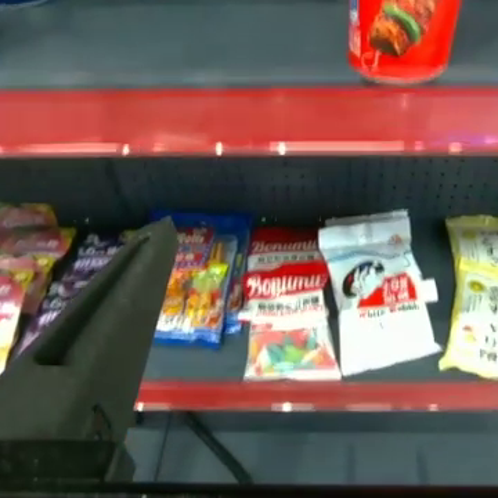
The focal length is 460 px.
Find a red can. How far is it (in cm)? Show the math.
Pixel: (400, 28)
Edges: (349, 42), (453, 42)
Size in the image = 453 - 349 = 104 px
Physical size ≈ 6.2 cm
Depth = focal length × physical size / size in the image = 460 × 6.2 / 104 = 27.4 cm
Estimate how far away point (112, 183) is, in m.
0.740
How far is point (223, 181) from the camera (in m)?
0.735
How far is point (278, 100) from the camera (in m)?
0.285
